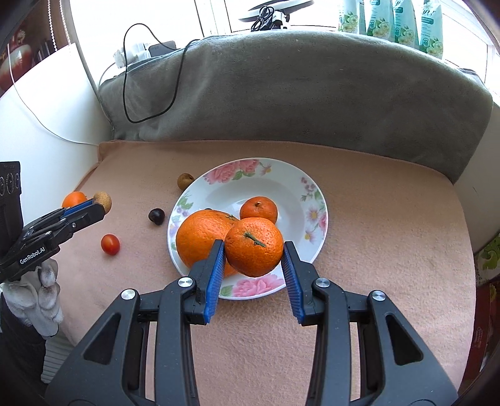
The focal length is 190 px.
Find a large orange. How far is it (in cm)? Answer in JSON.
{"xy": [254, 243], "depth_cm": 10.1}
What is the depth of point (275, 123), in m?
0.268
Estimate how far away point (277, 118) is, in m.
0.259
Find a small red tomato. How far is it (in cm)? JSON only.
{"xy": [110, 243], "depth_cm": 21.9}
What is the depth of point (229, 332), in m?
0.148
